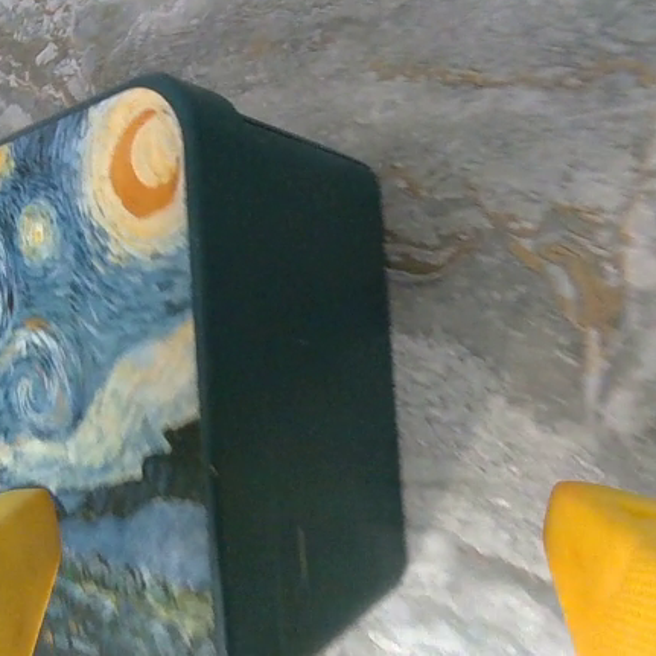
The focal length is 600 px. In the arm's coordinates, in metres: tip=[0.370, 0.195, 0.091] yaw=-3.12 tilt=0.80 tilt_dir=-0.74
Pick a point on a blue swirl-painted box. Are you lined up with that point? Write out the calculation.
Blue swirl-painted box: pixel (122, 312)
Spot straight below the gripper: (471, 444)
Offset right in the picture ≈ -0.038 m
Offset up in the picture ≈ 0.034 m
Picture right, in the arm's axes = (cos(yaw), sin(yaw)) = (cos(-3.12), sin(-3.12)) = (-1.000, -0.022)
Picture up, in the arm's axes = (-sin(yaw), cos(yaw)) = (0.022, -1.000)
Move = offset right × picture right + offset up × picture up = -0.038 × (-1.000, -0.022) + 0.034 × (0.022, -1.000) = (0.039, -0.033) m
Target = tip + move = (0.370, 0.195) + (0.039, -0.033) = (0.409, 0.162) m
Length of the move = √(0.039² + (-0.033)²) = 0.051 m
Lined up (within 0.02 m)? 0.051 ≥ 0.02, so no
